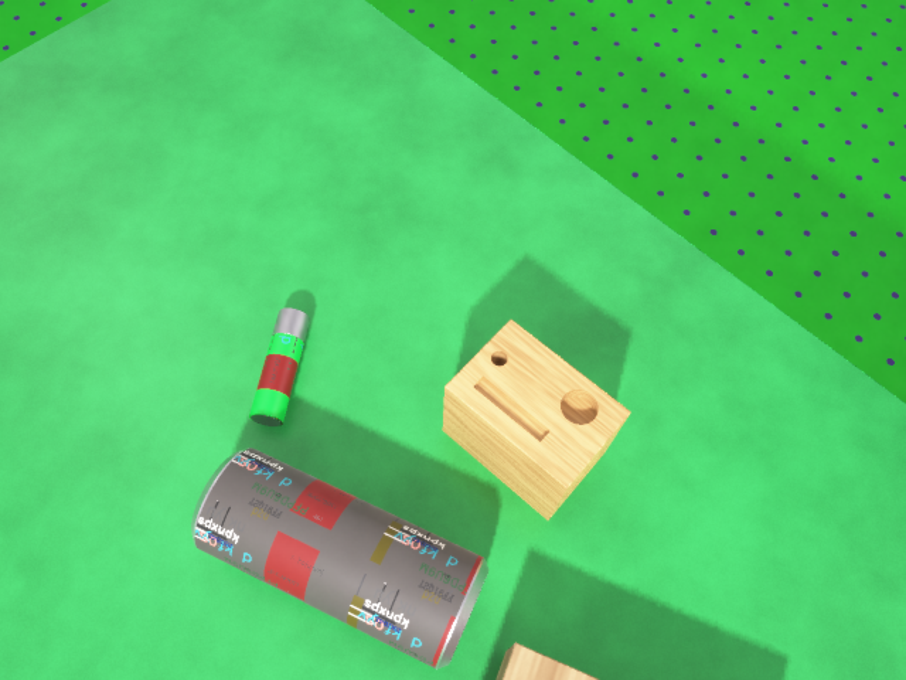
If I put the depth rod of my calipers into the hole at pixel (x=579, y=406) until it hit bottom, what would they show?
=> Around 1.0 cm
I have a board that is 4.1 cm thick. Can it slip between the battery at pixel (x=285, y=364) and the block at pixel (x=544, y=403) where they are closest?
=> Yes
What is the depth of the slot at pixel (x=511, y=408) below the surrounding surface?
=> Around 0.4 cm
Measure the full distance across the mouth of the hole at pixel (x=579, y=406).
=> Around 1.8 cm
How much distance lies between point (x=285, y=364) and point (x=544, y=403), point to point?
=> Around 14.6 cm
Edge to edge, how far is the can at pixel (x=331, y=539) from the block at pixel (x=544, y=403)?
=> Around 4.2 cm
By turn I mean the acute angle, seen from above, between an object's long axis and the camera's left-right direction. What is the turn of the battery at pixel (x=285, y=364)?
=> Around 82°
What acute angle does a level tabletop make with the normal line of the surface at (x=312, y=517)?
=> Around 79°
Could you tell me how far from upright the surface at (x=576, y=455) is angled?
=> Around 90°
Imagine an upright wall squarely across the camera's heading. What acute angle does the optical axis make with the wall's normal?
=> Around 63°
